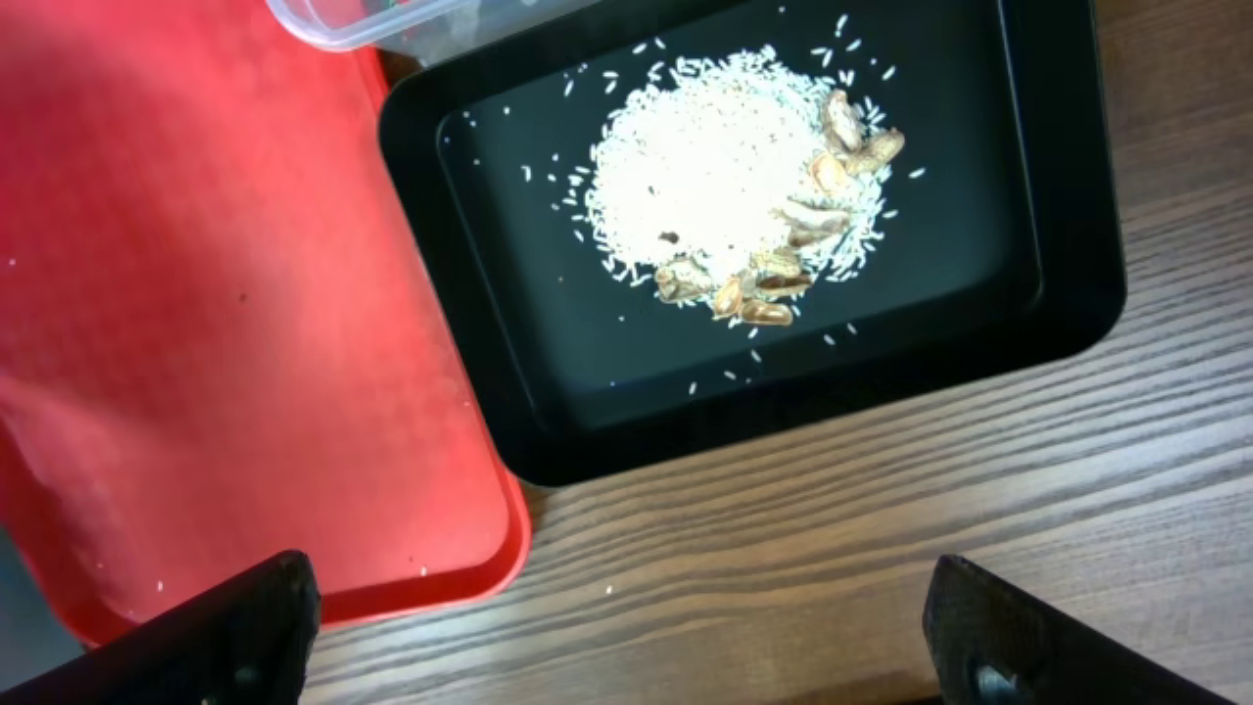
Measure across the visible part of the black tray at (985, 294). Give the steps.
True size ≈ 27.0 cm
Opposite edges: (434, 281), (1102, 110)
Size in pixels = √((1102 - 434)² + (281 - 110)²) = 690 px
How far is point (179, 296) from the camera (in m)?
0.32
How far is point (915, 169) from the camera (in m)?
0.28
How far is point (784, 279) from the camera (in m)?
0.29
